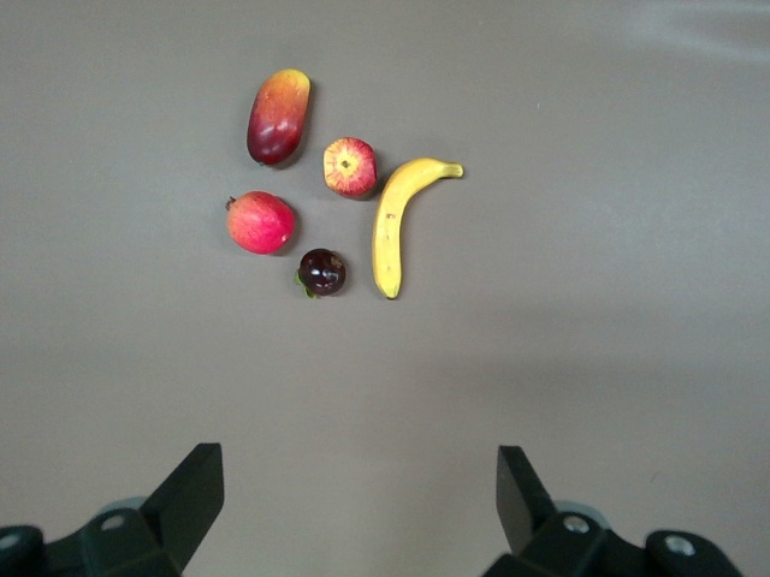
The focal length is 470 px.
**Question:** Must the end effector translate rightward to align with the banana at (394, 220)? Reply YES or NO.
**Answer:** YES

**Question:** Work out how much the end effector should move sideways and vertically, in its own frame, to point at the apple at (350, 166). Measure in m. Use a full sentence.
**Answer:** To center the apple at (350, 166) on the tool axis, the gripper moves 0.036 m to the left and 0.178 m up.

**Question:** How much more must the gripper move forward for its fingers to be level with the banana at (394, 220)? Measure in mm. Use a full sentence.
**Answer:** The fingertips would come level with the banana at (394, 220) after a forward move of 428 mm.

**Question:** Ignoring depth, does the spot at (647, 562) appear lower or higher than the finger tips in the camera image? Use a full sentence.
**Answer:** In the camera image, the spot at (647, 562) appears lower than the finger tips.

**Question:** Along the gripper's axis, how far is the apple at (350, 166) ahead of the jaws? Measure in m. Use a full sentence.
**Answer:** Projected onto the approach axis, the distance from the fingertips to the apple at (350, 166) comes to 0.406 m.

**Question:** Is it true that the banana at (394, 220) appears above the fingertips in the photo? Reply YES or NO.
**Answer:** YES.

